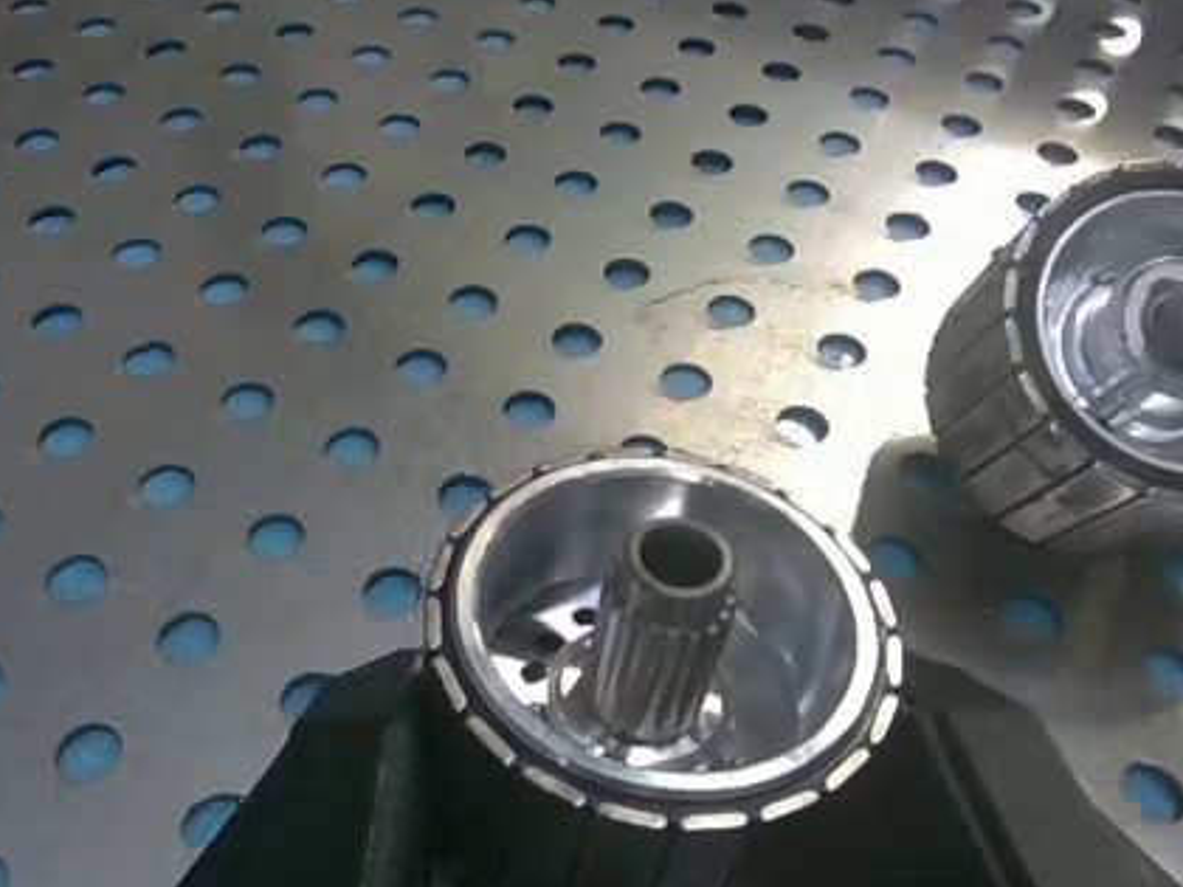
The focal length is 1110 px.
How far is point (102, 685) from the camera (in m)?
0.11
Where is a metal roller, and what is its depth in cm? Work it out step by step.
Pixel: (657, 702)
Endpoints: (445, 717), (899, 679)
Apparent size = sqrt((899 - 445)**2 + (717 - 679)**2) = 456 px
Physical size ~ 3.7 cm
Distance = focal length * physical size / apparent size = 1110 * 3.7 / 456 = 9.0 cm
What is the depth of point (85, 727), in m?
0.11
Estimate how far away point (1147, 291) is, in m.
0.11
